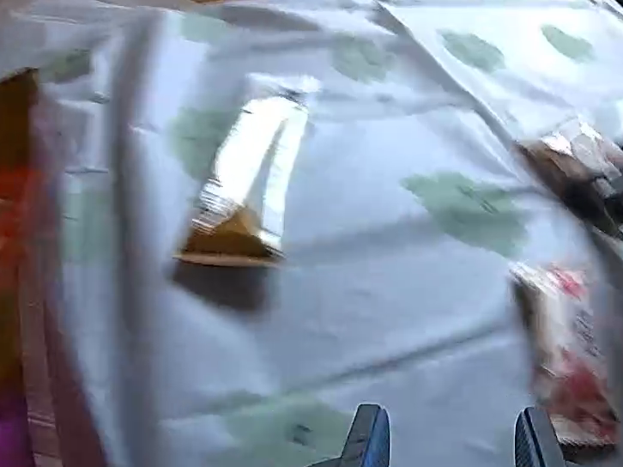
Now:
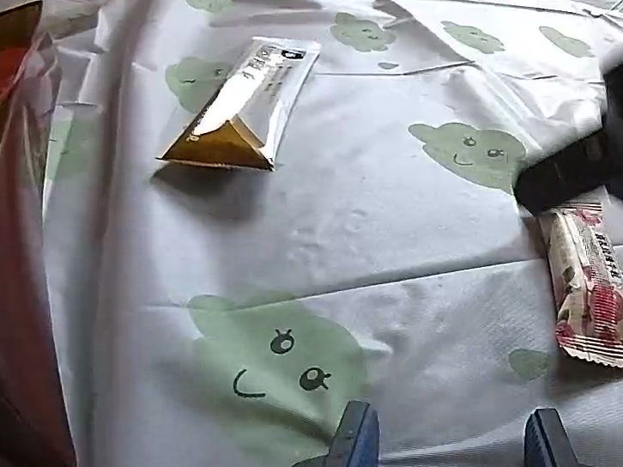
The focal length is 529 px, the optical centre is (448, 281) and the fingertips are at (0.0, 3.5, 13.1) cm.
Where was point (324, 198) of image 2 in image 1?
[330, 278]
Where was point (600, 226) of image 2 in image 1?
[582, 296]
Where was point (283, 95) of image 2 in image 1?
[284, 158]
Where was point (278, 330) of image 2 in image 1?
[296, 423]
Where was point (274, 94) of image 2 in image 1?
[275, 160]
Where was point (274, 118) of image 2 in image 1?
[277, 190]
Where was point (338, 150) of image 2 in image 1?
[340, 218]
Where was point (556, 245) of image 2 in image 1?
[540, 323]
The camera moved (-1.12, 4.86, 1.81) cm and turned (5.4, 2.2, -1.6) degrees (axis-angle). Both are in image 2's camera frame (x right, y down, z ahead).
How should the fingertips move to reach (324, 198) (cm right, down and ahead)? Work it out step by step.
In image 1: (330, 278)
Lens distortion: small
With the camera's turn undone = (330, 278) rotated by (-5.4, -2.2, 1.6) degrees = (307, 325)
Parallax in y = 325 - 198 = 127 px
Pixels from centre = 325 - 281 = 44 px
Depth = (focal length * move down - pixels from centre * move ahead) / parallax = (529 * 4.86 - 44 * 1.81) / 127 = (2570.94 - 79.64) / 127 = 2491.3 / 127 = 19.6 cm
Right of the camera = (x - centre x) * depth / focal length = (324 - 448) * 19.6 / 529 = -4.6 cm
Down from the camera = (y - centre y) * depth / focal length = (198 - 281) * 19.6 / 529 = -3.1 cm
From the fingertips = (right, down, depth) - fingertips = (-4.6, -3.1, 19.6) - (0.0, 3.5, 13.1) = (-4.6, -6.6, 6.5) cm
Between the fingers? no
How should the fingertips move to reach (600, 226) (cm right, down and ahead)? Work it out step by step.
In image 1: (582, 296)
Lens distortion: small
With the camera's turn undone = (582, 296) rotated by (-5.4, -2.2, 1.6) degrees = (560, 349)
Parallax in y = 349 - 226 = 123 px
Pixels from centre = 349 - 281 = 68 px
Depth = (focal length * move down - pixels from centre * move ahead) / parallax = (529 * 4.86 - 68 * 1.81) / 123 = (2570.94 - 123.08) / 123 = 2447.86 / 123 = 19.9 cm
Right of the camera ~ 5.9 cm
Down from the camera ~ -2.1 cm
From the fingertips = (right, down, depth) - fingertips = (5.9, -2.1, 19.9) - (0.0, 3.5, 13.1) = (5.9, -5.6, 6.8) cm
Between the fingers? no
